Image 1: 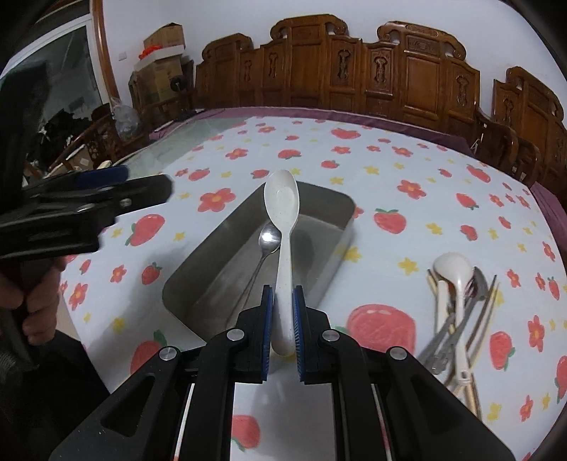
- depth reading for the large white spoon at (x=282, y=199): 7.3 in
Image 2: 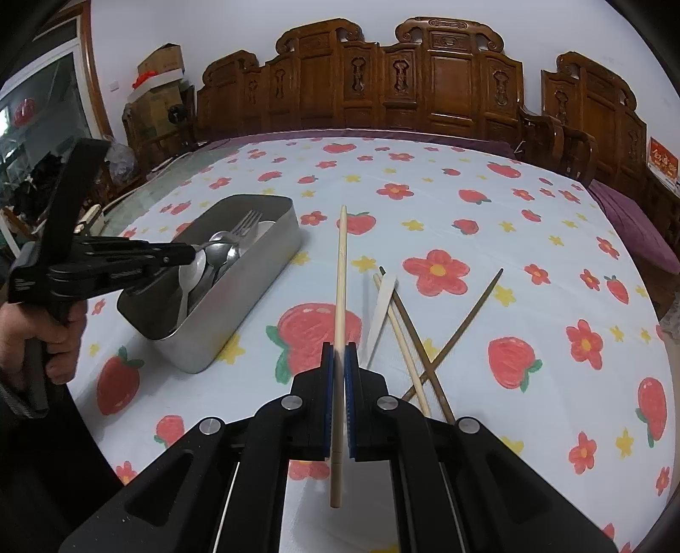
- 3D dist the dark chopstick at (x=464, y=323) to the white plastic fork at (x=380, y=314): 2.9 in
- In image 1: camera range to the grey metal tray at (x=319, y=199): 10.6 in
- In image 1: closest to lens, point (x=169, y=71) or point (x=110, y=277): point (x=110, y=277)
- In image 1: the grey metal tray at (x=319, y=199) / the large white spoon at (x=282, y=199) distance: 3.8 in
